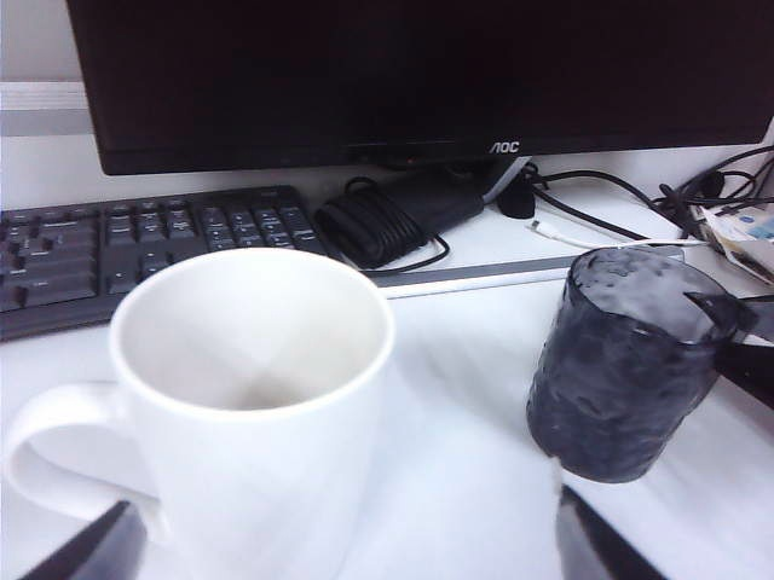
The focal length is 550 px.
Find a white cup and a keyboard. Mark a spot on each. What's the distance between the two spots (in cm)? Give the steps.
White cup: pixel (248, 353), depth ≈ 20.4 cm
Keyboard: pixel (74, 259), depth ≈ 35.0 cm
Difference across the image ≈ 15.5 cm
Depth difference = 35.0 − 20.4 = 14.6 cm
Distance = √(difference across the image² + depth difference²) = √(15.5² + 14.6²) = 21.3 cm
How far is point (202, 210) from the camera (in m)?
0.416
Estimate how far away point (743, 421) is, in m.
0.331
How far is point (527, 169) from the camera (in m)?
0.545
